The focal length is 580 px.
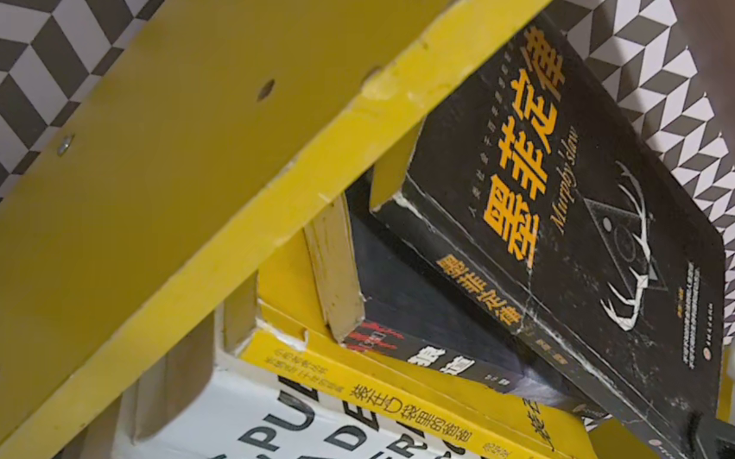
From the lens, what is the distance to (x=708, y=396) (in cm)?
27.0

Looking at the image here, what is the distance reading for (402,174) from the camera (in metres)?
0.186

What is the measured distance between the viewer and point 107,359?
0.159 m

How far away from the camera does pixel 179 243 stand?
0.152 m

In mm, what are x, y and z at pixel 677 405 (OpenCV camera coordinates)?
(151, 80, 252)

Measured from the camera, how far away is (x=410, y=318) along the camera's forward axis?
0.628 ft

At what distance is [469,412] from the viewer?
219mm

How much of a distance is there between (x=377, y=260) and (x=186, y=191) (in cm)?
6.0

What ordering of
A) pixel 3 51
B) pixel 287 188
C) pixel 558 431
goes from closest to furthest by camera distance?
pixel 287 188, pixel 558 431, pixel 3 51

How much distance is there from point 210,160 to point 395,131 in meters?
0.059

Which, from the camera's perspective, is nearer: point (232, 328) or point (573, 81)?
point (232, 328)

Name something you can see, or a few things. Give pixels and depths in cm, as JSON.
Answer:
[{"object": "black book", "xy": [425, 319], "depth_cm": 19.7}]

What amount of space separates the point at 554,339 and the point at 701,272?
0.156 metres

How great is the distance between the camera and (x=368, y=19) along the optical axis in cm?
13.7

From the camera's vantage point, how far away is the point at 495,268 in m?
0.200

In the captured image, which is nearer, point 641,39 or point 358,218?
point 358,218

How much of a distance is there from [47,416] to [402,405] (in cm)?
10.2

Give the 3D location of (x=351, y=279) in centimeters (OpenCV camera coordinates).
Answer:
(-0.3, 1.6, 18.6)
